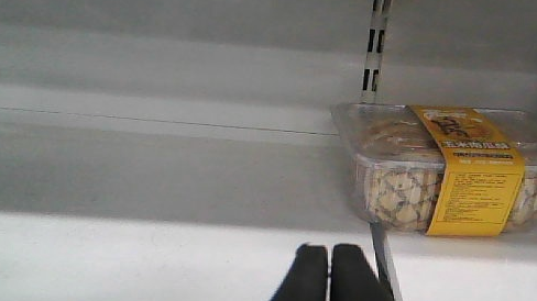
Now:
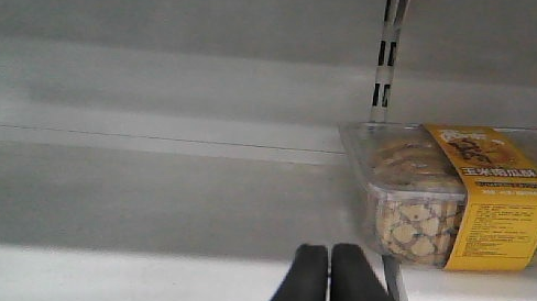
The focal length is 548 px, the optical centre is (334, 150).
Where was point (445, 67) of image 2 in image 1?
[429, 53]
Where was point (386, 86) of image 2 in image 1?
[375, 71]
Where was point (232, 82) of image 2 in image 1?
[231, 68]
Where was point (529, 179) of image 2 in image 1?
[502, 151]
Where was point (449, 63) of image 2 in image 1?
[433, 49]
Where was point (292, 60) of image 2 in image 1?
[287, 47]
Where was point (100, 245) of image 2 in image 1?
[112, 214]
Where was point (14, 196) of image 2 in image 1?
[30, 172]
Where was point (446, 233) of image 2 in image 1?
[427, 201]
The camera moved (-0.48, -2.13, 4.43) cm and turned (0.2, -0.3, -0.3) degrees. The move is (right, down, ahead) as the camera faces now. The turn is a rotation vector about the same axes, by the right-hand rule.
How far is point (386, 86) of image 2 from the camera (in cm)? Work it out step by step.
Match in image 1: (375, 71)
Lens distortion: small
Corrected for the turn = (375, 71) rotated by (-0.2, 0.3, 0.3) degrees = (378, 73)
Parallax in y = 73 - 86 = -13 px
Pixels from centre = 73 - 150 = -77 px
Depth = (focal length * move down - pixels from centre * move ahead) / parallax = (548 * (-2.13) - (-77) * 4.43) / (-13) = (-1167.24 - (-341.11)) / (-13) = -826.13 / (-13) = 63.5 cm
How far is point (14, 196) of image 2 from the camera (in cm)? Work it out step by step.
Match in image 1: (30, 172)
Lens distortion: small
Corrected for the turn = (30, 172) rotated by (-0.2, 0.3, 0.3) degrees = (34, 172)
Parallax in y = 172 - 196 = -24 px
Pixels from centre = 172 - 150 = 22 px
Depth = (focal length * move down - pixels from centre * move ahead) / parallax = (548 * (-2.13) - 22 * 4.43) / (-24) = (-1167.24 - 97.46) / (-24) = -1264.7 / (-24) = 52.7 cm
